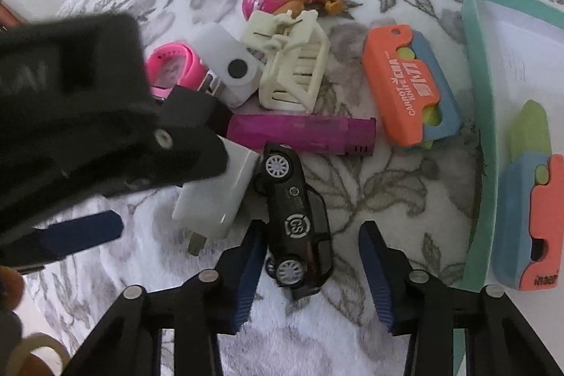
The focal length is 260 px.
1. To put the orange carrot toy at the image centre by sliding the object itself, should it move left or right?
left
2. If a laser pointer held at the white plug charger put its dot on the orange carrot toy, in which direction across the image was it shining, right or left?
right
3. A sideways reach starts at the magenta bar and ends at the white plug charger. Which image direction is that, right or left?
left
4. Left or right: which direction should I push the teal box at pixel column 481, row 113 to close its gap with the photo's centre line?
left
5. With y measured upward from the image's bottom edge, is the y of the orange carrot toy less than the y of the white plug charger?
no
